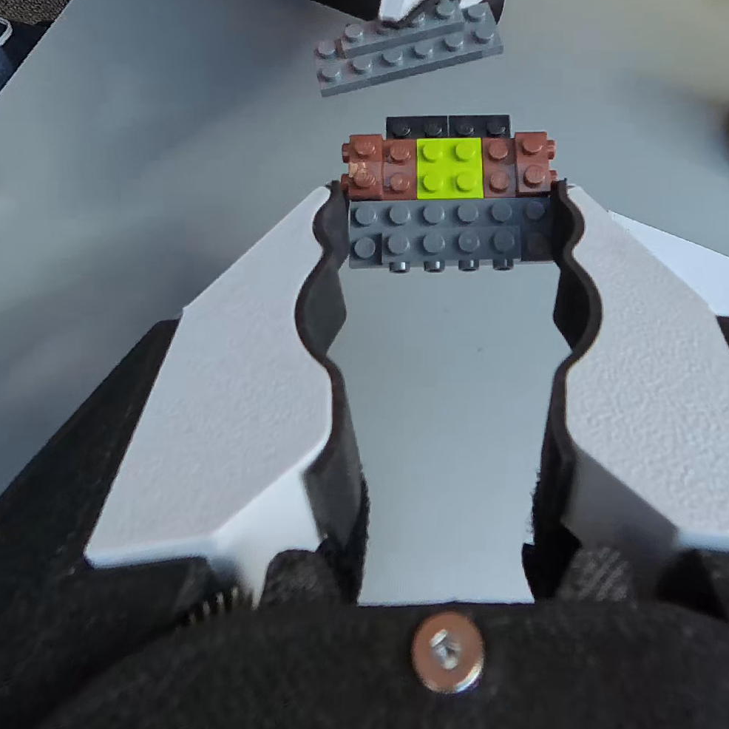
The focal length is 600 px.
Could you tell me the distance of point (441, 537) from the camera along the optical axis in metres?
0.205

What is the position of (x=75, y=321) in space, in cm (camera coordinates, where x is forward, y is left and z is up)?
(20.2, 8.7, 1.7)

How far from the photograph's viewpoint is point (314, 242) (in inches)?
4.31

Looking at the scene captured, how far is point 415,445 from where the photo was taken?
8.37 inches

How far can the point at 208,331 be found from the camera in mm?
95

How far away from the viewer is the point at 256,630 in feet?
0.196

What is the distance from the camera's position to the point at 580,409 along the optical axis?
0.076 meters

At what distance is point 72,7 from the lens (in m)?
0.243

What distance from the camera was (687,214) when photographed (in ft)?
0.941

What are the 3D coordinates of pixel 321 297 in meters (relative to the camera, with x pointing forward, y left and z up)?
(0.104, 0.007, 0.013)

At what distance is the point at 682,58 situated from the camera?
0.344 metres

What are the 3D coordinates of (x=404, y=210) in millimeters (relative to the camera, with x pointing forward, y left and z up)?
(133, -9, 37)
